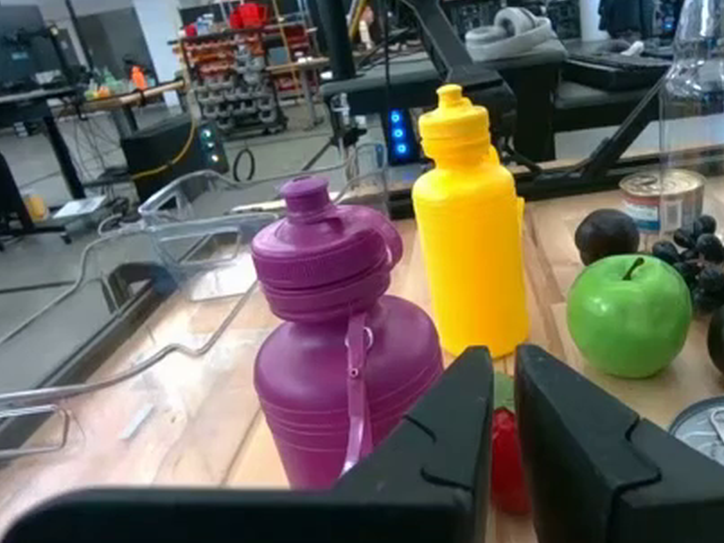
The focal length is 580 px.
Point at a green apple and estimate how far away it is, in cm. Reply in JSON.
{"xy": [631, 306], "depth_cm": 35.9}
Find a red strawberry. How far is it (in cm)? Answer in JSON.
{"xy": [507, 477], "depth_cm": 28.7}
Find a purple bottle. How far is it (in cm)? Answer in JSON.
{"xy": [347, 364], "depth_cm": 19.6}
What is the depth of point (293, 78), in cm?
503.2
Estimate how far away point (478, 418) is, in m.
0.075
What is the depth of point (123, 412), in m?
0.446
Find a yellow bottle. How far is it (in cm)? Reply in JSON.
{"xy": [467, 204], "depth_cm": 38.2}
